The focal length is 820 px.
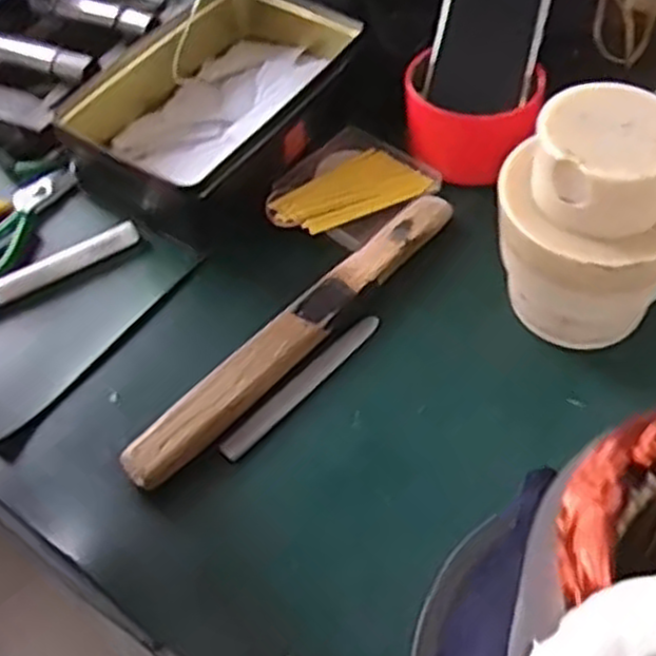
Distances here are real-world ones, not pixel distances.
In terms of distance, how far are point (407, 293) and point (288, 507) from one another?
172 mm

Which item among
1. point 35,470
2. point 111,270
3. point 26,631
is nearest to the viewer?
point 35,470

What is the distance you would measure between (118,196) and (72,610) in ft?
3.204

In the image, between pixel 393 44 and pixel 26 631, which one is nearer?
pixel 393 44

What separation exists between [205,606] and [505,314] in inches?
10.23

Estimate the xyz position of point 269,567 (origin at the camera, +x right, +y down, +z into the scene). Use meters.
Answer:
(-0.031, 0.129, 0.465)

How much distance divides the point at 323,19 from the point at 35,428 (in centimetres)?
39.7

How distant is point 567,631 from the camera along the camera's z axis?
24.9 centimetres

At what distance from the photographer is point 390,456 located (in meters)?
0.489

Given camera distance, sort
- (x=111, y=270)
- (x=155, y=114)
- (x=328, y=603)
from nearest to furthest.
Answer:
(x=328, y=603), (x=111, y=270), (x=155, y=114)

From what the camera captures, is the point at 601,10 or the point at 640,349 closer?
the point at 640,349

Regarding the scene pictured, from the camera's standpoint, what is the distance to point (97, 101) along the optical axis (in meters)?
0.620

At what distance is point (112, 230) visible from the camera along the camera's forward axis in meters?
0.601

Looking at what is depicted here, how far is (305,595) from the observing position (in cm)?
45.4

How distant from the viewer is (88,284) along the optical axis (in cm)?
59.6

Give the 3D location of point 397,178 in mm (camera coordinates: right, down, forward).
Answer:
(54, -116, 626)

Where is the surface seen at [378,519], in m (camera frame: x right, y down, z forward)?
(0.029, 0.105, 0.468)

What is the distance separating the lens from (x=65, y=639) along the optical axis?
55.51 inches

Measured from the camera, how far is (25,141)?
674 mm

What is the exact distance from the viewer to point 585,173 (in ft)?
1.378

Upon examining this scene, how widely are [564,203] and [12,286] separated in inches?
15.02

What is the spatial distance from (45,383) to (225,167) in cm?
18.3

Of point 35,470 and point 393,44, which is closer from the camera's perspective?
point 35,470
